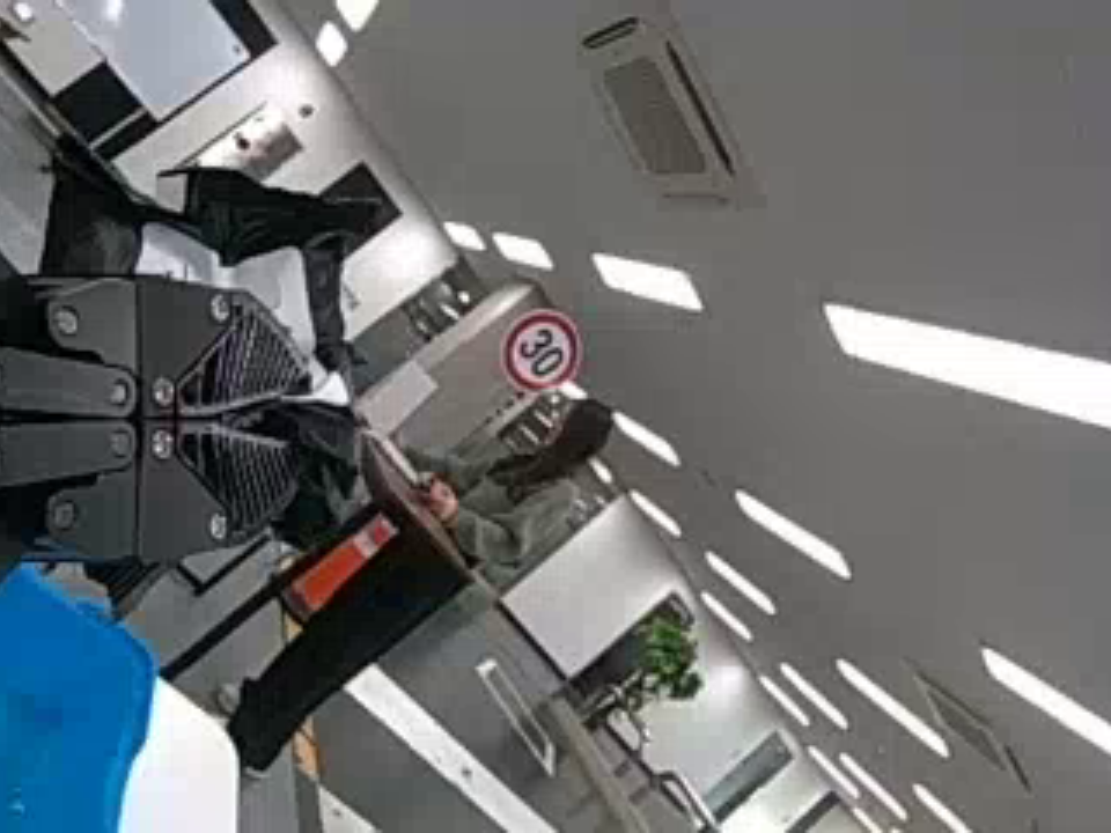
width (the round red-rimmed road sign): 0.40 meters.
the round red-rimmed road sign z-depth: 4.17 meters.
